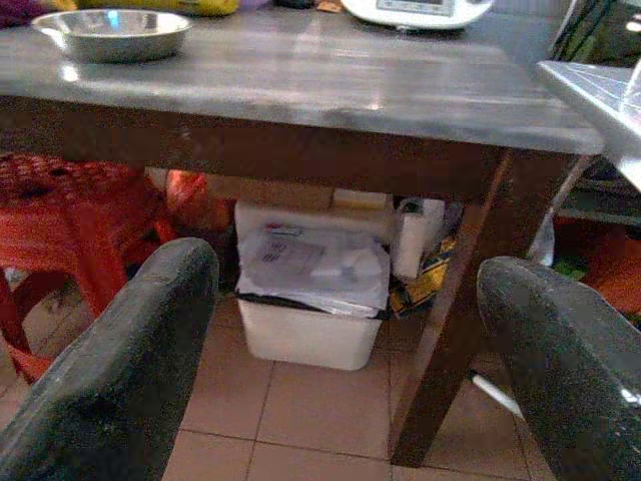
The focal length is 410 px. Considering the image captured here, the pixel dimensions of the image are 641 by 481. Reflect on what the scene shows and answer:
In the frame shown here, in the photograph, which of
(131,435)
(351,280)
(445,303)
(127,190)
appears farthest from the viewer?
(351,280)

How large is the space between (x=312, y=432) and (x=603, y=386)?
0.904 metres

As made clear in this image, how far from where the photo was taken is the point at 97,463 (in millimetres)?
56

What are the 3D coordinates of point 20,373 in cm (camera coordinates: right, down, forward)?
(-68.4, 30.1, 91.9)

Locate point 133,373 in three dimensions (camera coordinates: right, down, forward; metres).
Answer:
(-0.028, 0.020, 0.061)

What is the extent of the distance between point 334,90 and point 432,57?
224mm

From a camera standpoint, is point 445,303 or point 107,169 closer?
point 445,303

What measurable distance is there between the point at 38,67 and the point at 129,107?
0.399 feet

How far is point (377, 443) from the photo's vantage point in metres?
0.861

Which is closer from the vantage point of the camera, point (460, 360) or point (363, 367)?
point (460, 360)

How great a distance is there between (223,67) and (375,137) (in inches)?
7.70

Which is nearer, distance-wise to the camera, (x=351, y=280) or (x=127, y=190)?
(x=127, y=190)

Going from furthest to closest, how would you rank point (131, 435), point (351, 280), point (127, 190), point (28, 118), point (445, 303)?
point (351, 280) → point (127, 190) → point (445, 303) → point (28, 118) → point (131, 435)

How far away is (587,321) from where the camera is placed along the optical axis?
7.0cm

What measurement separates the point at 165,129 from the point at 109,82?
67 millimetres

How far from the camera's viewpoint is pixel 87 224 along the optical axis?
0.668 m

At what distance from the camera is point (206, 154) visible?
1.321 feet

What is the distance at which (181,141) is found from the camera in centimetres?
39.3

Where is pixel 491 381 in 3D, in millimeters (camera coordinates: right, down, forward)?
(422, 346, 993)

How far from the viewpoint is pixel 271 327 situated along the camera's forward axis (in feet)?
3.036

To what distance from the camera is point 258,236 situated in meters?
0.964

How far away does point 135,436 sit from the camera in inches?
2.47

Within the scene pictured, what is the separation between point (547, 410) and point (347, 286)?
78.9 centimetres
